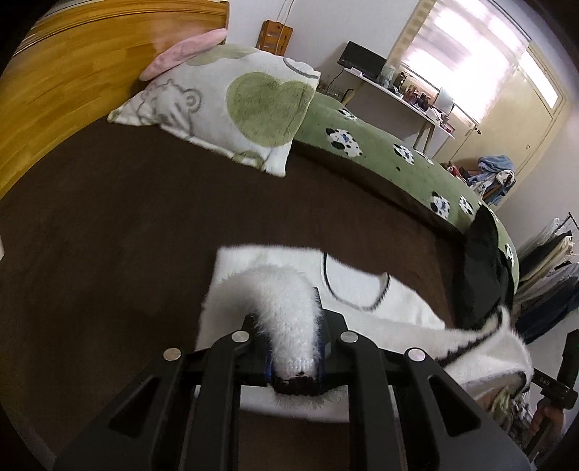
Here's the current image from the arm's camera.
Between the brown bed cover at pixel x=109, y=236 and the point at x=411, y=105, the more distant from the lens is the point at x=411, y=105.
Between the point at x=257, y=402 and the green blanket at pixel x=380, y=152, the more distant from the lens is the green blanket at pixel x=380, y=152.
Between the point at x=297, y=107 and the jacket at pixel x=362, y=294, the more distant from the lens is the point at x=297, y=107.
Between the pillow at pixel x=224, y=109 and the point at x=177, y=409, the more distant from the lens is the pillow at pixel x=224, y=109.
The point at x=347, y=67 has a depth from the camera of 135.7 cm.
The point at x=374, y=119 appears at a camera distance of 168.8 cm.
